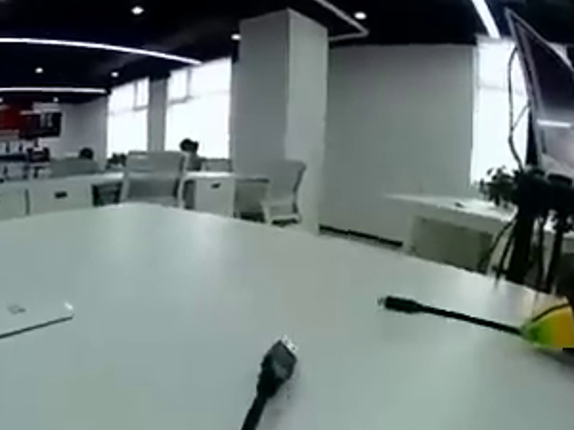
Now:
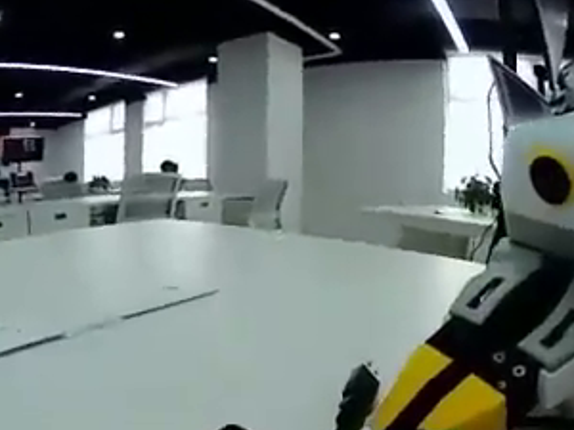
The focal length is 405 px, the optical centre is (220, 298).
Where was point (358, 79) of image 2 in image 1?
[385, 62]
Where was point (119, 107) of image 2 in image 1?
[143, 84]
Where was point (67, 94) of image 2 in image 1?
[90, 70]
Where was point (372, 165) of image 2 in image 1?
[397, 151]
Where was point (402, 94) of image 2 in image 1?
[430, 79]
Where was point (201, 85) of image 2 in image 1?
[226, 63]
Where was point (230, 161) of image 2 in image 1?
[249, 141]
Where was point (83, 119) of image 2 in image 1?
[107, 95]
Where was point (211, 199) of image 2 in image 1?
[224, 180]
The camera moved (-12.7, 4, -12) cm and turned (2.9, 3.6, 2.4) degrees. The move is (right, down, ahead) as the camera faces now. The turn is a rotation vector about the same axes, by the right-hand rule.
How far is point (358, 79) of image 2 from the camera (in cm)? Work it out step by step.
In image 1: (385, 62)
Lens distortion: too large to triangulate
Depth ≈ 440.0 cm
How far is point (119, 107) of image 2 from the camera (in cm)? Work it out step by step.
In image 1: (143, 84)
Lens distortion: too large to triangulate
Depth ≈ 537.7 cm
